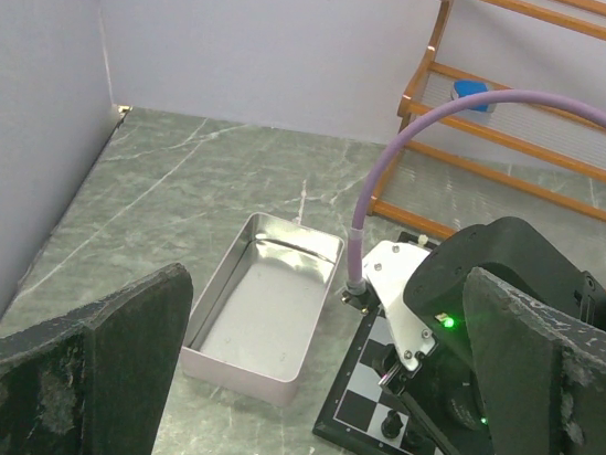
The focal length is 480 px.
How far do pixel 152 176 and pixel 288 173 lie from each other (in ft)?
0.608

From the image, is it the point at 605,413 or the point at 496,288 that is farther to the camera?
the point at 496,288

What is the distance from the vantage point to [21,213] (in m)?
0.545

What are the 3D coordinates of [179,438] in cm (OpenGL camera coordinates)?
(-10.7, -18.5, -42.9)

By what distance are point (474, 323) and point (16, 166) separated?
53.4 centimetres

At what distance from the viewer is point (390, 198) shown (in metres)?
0.684

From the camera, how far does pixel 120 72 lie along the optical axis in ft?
2.409

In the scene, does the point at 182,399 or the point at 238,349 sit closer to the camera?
the point at 182,399

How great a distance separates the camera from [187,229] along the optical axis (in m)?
0.601

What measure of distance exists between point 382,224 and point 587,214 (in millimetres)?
342

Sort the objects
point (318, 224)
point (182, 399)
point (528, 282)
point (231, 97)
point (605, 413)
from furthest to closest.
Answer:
point (231, 97)
point (318, 224)
point (182, 399)
point (528, 282)
point (605, 413)

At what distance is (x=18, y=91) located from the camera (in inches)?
20.23

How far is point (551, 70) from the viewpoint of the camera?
0.623m

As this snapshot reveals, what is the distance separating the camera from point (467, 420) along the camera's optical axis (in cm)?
28.1

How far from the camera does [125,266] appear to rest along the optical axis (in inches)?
21.76

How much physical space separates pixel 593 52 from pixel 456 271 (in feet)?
1.807

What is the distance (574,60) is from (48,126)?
26.46 inches

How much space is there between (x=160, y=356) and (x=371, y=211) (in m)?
0.528

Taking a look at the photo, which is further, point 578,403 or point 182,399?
point 182,399

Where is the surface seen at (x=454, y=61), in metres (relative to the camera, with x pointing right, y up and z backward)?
(0.214, 0.235, -0.650)

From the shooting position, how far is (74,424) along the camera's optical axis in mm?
91

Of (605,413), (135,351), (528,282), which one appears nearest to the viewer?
(605,413)

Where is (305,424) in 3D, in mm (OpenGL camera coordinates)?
(3, -183, -448)
